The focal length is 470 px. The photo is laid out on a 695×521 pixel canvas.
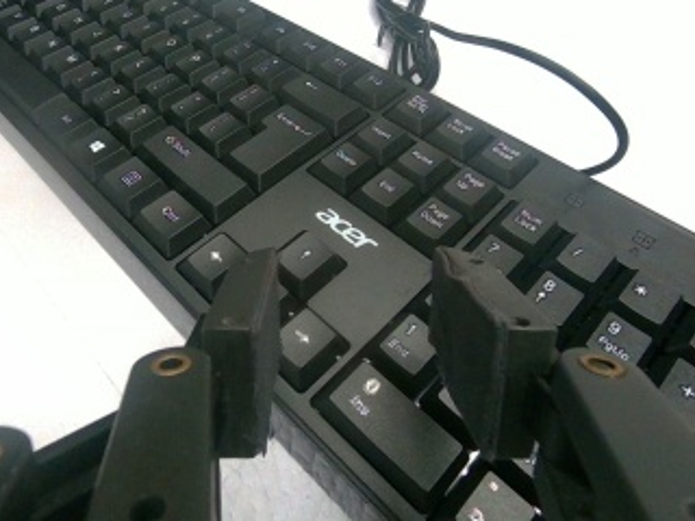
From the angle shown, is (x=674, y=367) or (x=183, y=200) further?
(x=183, y=200)

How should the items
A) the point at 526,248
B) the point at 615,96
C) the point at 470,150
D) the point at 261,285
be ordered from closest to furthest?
the point at 261,285
the point at 526,248
the point at 470,150
the point at 615,96

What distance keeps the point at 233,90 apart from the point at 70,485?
163 mm

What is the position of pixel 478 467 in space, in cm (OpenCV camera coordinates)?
(3.0, 4.8, 11.2)

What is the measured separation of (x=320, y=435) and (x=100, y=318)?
84 millimetres

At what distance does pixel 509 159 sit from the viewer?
165 mm

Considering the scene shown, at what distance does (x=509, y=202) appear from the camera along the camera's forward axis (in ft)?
0.520

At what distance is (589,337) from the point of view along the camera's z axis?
5.09 inches

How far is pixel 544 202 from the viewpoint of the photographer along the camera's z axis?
160 millimetres

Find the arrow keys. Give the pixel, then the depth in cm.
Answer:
(307, 261), 14.1 cm

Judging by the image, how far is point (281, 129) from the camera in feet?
0.567

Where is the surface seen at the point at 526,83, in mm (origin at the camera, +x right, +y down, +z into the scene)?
(85, -85, 232)

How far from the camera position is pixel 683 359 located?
13.0 cm

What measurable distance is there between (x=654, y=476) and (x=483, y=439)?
0.030 m

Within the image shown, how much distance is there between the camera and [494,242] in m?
0.146

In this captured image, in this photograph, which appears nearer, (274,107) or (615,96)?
(274,107)

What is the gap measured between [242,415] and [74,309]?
10.6cm

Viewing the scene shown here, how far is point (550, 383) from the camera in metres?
0.071
